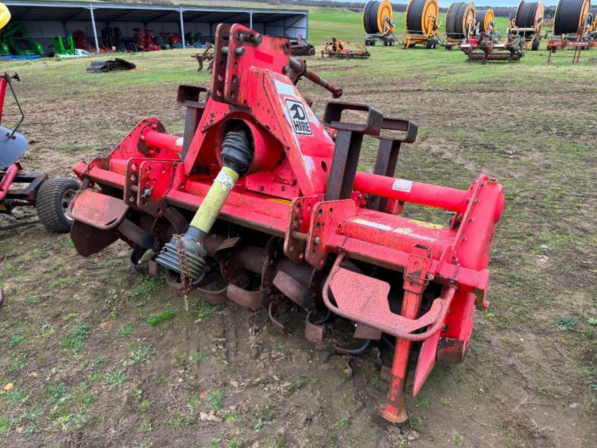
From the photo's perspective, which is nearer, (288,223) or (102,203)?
(288,223)

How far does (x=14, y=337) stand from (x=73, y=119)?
279 inches

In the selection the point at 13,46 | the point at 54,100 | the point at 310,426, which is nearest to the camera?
the point at 310,426

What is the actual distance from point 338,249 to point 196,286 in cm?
122

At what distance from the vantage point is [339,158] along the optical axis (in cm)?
254

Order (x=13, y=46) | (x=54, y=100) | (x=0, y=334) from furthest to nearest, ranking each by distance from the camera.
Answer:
1. (x=13, y=46)
2. (x=54, y=100)
3. (x=0, y=334)

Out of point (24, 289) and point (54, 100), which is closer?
point (24, 289)

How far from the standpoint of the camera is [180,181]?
2.98 meters

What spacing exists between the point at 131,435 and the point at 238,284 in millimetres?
1113

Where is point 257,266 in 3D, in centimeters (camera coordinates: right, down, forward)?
(-27, 27, 287)

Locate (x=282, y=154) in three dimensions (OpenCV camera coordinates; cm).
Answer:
(-10, -44, 285)

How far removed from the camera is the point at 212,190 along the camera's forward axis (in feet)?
7.86

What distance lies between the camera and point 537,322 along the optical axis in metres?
2.94

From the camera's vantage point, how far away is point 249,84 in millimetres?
2582

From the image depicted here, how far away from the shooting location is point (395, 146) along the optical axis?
3.24 meters

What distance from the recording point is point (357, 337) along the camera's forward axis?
91.1 inches

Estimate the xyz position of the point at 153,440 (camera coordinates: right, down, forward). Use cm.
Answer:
(-68, 102, 210)

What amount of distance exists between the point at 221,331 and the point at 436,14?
91.1 ft

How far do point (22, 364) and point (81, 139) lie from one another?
5.62 meters

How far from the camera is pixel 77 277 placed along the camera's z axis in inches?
136

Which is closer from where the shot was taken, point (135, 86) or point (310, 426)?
point (310, 426)

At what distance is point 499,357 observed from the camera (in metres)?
2.65

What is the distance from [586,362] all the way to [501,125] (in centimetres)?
616
